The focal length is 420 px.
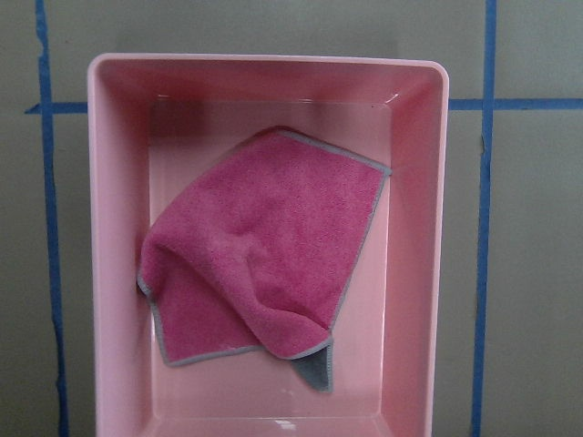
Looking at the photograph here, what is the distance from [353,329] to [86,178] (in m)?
0.287

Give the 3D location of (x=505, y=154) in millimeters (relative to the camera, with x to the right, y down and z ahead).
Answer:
(203, -60, 402)

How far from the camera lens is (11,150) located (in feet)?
1.240

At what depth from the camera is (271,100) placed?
0.384 m

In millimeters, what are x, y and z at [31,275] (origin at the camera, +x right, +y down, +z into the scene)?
(-242, 54, 389)

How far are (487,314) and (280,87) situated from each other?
11.63 inches

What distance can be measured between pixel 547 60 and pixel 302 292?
1.046ft

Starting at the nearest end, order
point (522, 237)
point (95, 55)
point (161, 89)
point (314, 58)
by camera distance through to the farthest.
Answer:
point (314, 58)
point (161, 89)
point (95, 55)
point (522, 237)

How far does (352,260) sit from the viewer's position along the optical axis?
401 mm

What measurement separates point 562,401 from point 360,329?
225 mm

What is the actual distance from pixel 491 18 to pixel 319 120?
186 millimetres

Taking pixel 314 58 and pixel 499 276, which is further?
pixel 499 276

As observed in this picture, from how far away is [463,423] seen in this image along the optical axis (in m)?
0.425

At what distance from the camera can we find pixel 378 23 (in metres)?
0.384

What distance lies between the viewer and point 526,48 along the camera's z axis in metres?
0.395

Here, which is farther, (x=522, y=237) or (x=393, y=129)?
(x=522, y=237)

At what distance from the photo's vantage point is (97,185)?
0.284 metres

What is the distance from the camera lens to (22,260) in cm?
38.8

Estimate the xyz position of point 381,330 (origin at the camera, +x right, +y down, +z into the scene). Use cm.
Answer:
(8.6, 11.0, 41.0)

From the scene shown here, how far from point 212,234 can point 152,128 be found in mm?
111

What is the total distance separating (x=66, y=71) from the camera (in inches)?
14.73

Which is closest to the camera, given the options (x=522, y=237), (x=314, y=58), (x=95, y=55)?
(x=314, y=58)

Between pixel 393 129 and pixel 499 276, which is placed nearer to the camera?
pixel 393 129
